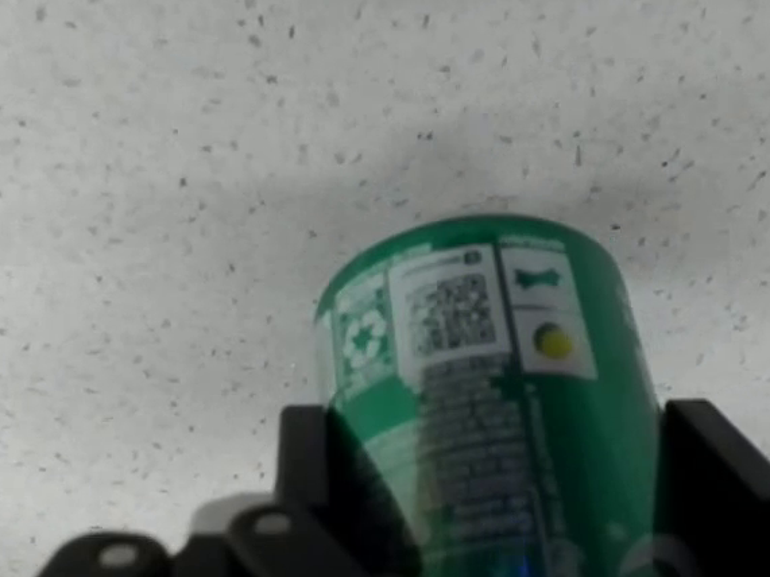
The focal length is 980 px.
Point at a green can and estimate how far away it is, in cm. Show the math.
Pixel: (496, 402)
Edges: (372, 487), (658, 408)
Apparent span = √((658 - 372)² + (487 - 408)²) = 297 px
Actual span ≈ 4.6 cm
Depth = focal length × actual span / apparent span = 980 × 4.6 / 297 = 15.2 cm
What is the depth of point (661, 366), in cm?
30.3
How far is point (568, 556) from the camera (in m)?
0.130
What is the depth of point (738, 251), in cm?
27.6
